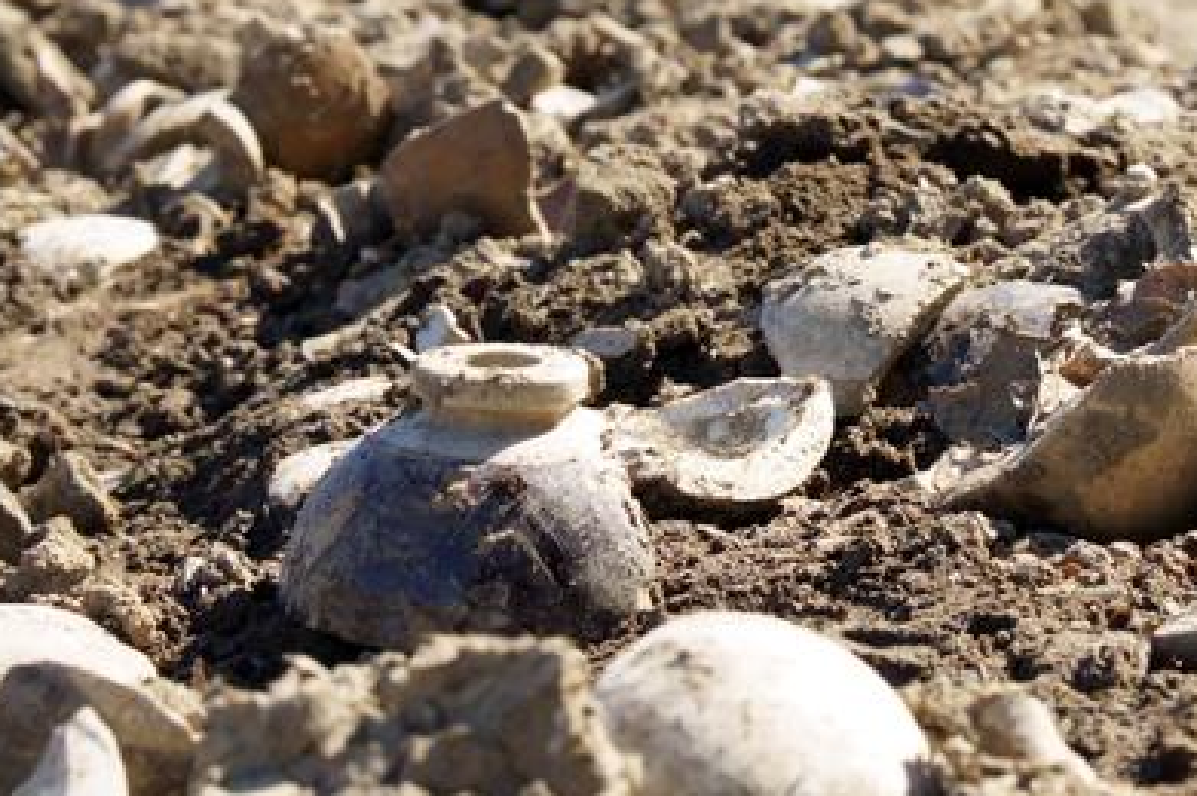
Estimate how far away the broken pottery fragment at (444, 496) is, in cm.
222.7
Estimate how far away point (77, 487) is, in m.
2.543
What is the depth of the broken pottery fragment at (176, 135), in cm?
312.5
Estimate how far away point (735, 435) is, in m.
2.385
